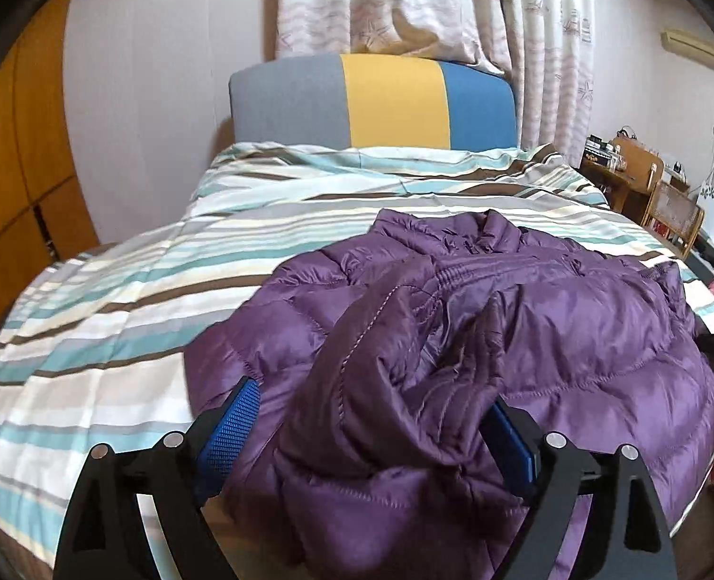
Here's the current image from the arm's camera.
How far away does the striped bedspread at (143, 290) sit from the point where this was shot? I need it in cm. 28.4 centimetres
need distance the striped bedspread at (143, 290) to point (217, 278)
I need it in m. 0.106 metres
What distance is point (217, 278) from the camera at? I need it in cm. 29.4 centimetres
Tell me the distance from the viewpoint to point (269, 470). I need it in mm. 112 millimetres
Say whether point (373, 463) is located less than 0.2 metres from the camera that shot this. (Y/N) Y
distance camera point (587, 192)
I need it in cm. 73.5 centimetres
